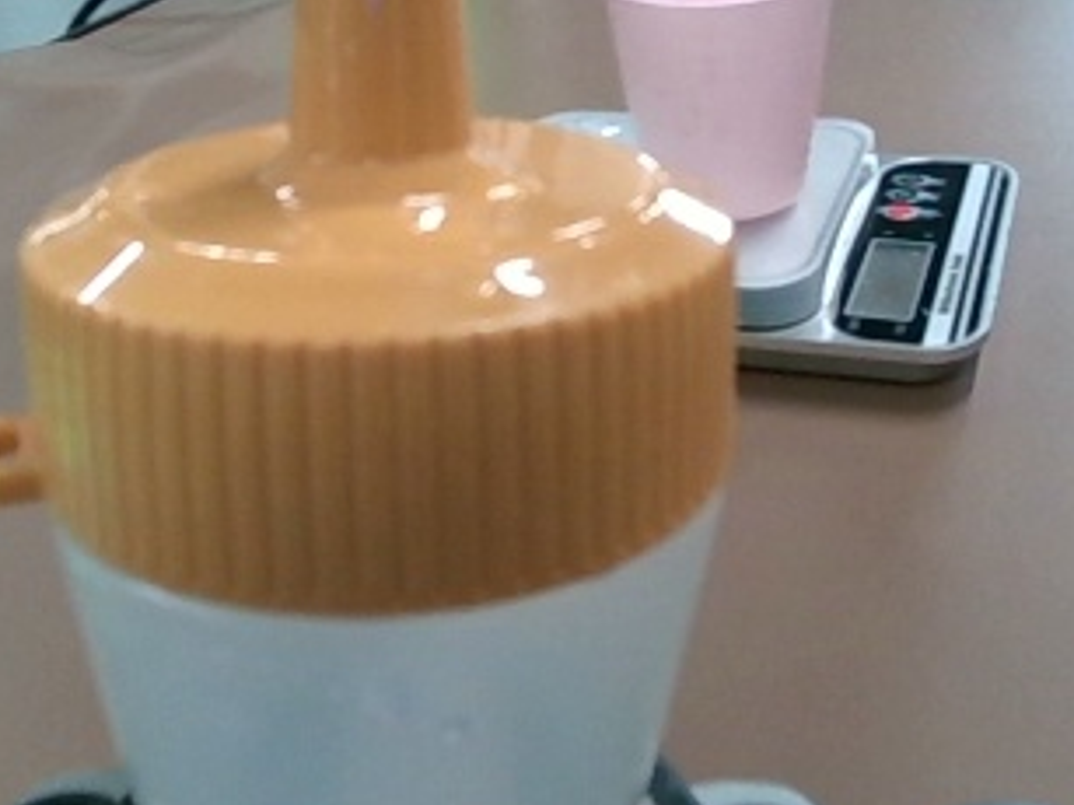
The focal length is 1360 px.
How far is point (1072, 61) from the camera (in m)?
0.668
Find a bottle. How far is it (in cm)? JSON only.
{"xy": [372, 432], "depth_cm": 7.4}
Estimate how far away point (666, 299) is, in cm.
8.1
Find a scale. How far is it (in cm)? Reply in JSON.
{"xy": [872, 281], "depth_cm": 45.4}
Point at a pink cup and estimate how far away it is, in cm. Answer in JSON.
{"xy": [715, 19], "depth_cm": 42.1}
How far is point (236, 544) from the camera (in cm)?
7.7
